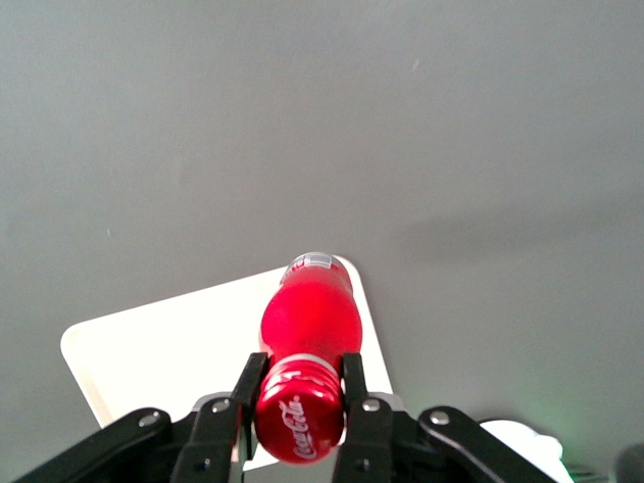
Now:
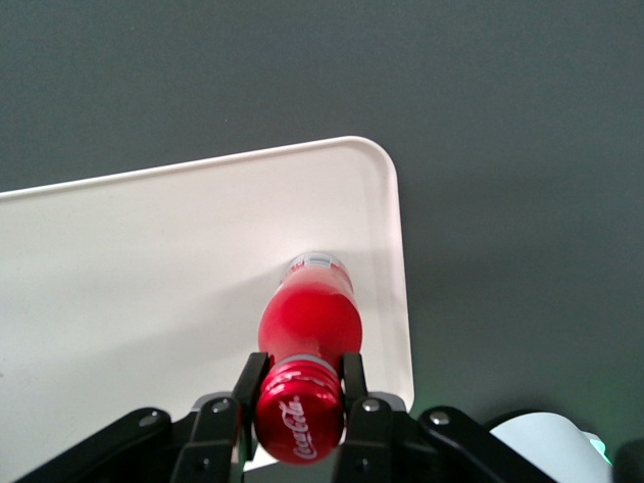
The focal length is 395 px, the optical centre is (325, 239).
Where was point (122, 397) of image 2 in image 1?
hidden
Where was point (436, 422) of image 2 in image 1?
on the gripper
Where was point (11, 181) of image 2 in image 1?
[146, 300]
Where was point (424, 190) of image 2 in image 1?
[379, 281]
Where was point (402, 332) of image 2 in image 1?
[380, 369]
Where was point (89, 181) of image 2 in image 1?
[183, 297]
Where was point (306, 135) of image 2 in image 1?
hidden
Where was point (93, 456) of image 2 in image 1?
on the gripper
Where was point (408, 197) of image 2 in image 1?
[370, 286]
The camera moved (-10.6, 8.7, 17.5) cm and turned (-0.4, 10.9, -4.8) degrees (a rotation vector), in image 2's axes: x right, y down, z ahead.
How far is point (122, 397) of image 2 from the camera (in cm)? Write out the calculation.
Match in image 1: hidden, so can't triangulate
Estimated depth ~ 31.4 cm
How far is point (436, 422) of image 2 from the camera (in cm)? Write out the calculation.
Match in image 1: it moves with the camera, so can't triangulate
Estimated depth ~ 9.9 cm
